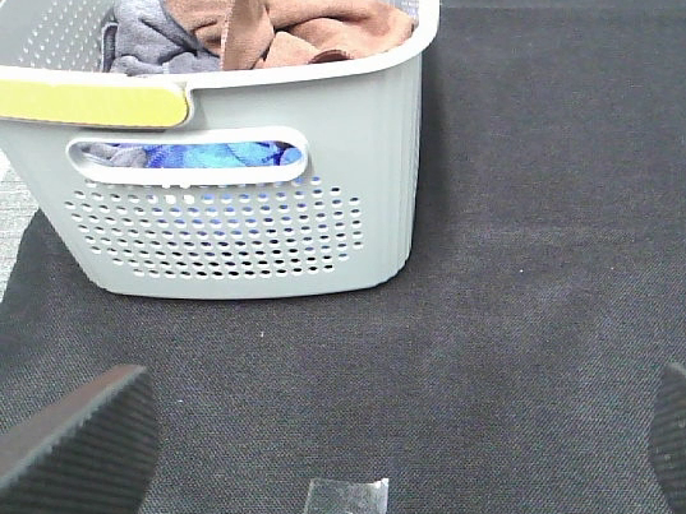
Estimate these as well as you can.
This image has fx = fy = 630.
Moving straight along its axis, the tool tip reaches the level of the grey perforated laundry basket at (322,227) after 0.262 m.
To be in line with the grey perforated laundry basket, the fingertips should slide 0.047 m left.
